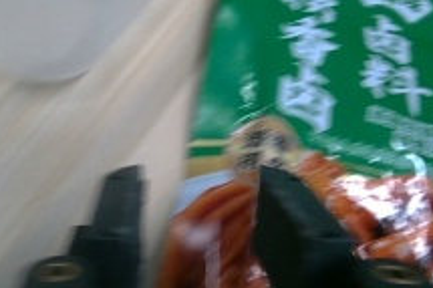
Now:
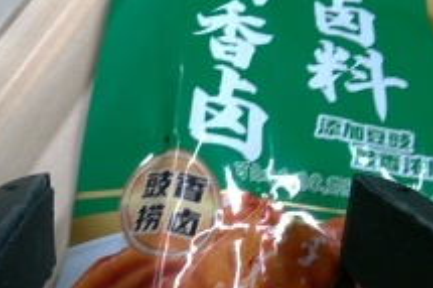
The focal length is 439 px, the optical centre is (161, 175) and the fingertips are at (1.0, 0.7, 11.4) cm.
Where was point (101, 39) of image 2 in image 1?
[207, 34]
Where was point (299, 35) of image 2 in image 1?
[353, 48]
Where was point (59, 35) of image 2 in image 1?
[174, 27]
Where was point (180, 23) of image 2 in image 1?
[270, 28]
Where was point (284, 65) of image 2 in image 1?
[344, 68]
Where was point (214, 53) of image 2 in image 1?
[292, 53]
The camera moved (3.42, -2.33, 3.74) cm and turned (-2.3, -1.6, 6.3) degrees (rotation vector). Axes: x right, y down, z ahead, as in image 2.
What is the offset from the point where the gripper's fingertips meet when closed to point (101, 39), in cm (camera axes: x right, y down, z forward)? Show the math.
Same point in image 1: (207, 34)
Lens distortion: small
With the camera's turn undone = (207, 34) rotated by (2.3, 1.6, -6.3) degrees = (203, 9)
Parallax in x = 203 - 101 = 102 px
Pixels from centre = 203 - 161 = 42 px
Depth = (focal length · move right - pixels from centre · move ahead) / parallax = (439 · 3.42 - 42 · 3.74) / 102 = (1501.38 - 157.08) / 102 = 1344.3 / 102 = 13.2 cm
Right of the camera = (x - centre x) · depth / focal length = (101 - 161) · 13.2 / 439 = -1.8 cm
Down from the camera = (y - centre y) · depth / focal length = (39 - 175) · 13.2 / 439 = -4.1 cm
From the fingertips = (right, down, depth) - fingertips = (-1.8, -4.1, 13.2) - (1.0, 0.7, 11.4) = (-2.8, -4.8, 1.8) cm
Between the fingers? no
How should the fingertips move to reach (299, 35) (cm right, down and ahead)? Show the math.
Same point in image 1: (353, 48)
Lens distortion: small
With the camera's turn undone = (353, 48) rotated by (2.3, 1.6, -6.3) degrees = (354, 5)
Parallax in x = 354 - 299 = 55 px
Pixels from centre = 354 - 161 = 193 px
Depth = (focal length · move right - pixels from centre · move ahead) / parallax = (439 · 3.42 - 193 · 3.74) / 55 = (1501.38 - 721.82) / 55 = 779.56 / 55 = 14.2 cm
Right of the camera = (x - centre x) · depth / focal length = (299 - 161) · 14.2 / 439 = 4.5 cm
Down from the camera = (y - centre y) · depth / focal length = (35 - 175) · 14.2 / 439 = -4.5 cm
From the fingertips = (right, down, depth) - fingertips = (4.5, -4.5, 14.2) - (1.0, 0.7, 11.4) = (3.5, -5.2, 2.8) cm
Between the fingers? no
